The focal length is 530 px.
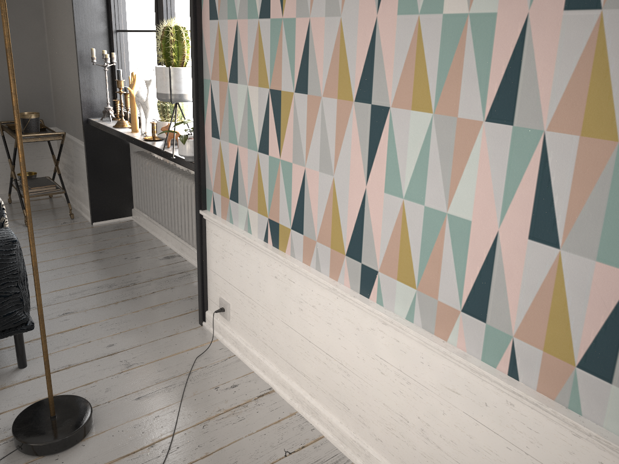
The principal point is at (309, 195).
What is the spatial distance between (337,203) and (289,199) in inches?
10.5

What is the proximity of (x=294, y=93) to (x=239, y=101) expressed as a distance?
372mm

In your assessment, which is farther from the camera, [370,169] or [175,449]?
[175,449]

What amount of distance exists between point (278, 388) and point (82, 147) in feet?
8.64

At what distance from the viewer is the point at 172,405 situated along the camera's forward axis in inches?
80.8

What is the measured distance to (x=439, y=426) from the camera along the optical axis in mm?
1497

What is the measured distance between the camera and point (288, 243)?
1981 mm

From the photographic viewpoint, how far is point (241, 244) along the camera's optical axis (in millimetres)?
2255

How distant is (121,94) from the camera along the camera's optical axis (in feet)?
11.2

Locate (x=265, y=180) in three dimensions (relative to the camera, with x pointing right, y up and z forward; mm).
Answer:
(-167, 55, 2041)

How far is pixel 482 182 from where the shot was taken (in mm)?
1276

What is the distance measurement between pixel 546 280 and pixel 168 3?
2580 millimetres

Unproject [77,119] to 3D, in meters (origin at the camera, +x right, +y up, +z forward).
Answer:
(-1.74, 0.57, 4.01)

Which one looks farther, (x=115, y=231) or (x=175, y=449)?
(x=115, y=231)

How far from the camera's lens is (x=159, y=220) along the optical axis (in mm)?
3456

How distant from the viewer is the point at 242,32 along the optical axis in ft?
6.63

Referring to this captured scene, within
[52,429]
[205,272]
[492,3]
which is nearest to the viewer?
[492,3]

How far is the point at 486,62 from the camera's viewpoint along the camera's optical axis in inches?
48.0

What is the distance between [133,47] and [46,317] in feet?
6.82

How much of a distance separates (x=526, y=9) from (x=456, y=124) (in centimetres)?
30

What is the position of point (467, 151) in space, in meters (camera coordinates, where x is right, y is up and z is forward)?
(0.38, 0.11, 1.30)

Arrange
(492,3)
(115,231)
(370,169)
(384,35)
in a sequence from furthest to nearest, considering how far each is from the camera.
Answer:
(115,231) → (370,169) → (384,35) → (492,3)

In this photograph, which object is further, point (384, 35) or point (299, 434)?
point (299, 434)
